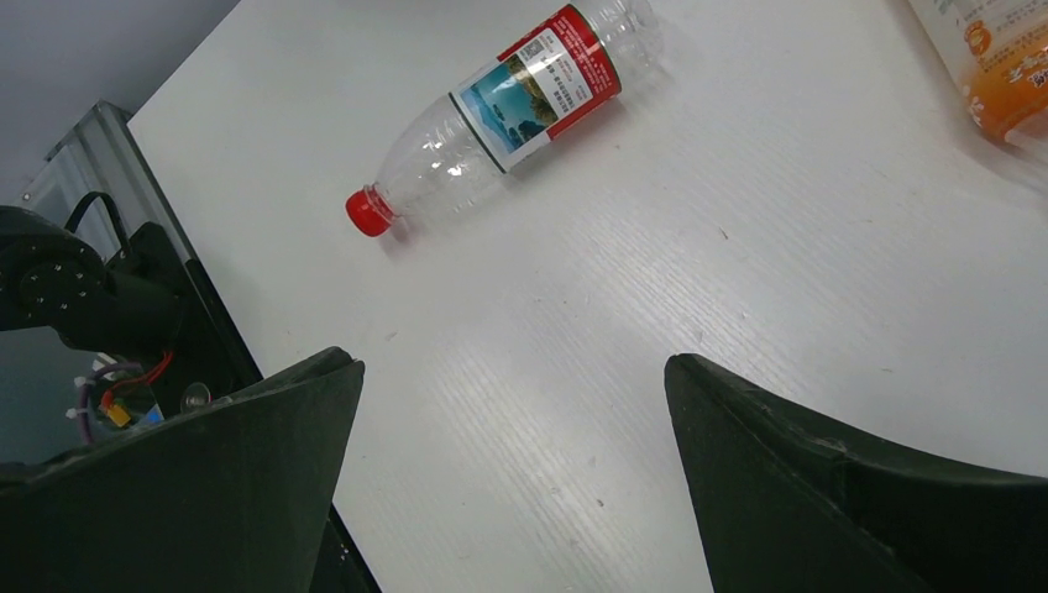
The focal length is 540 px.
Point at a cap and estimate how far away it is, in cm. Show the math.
Pixel: (368, 210)
Edge pixels: (354, 194), (385, 231)
Apparent size = sqrt((385 - 354)^2 + (231 - 194)^2) = 48 px
Actual size: about 3.1 cm
Distance = focal length * actual size / apparent size = 540 * 3.1 / 48 = 34.9 cm
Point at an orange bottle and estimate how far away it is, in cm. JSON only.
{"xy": [988, 33], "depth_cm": 24.5}
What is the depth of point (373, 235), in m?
0.361
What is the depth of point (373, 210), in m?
0.353
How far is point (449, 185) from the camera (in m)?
0.349
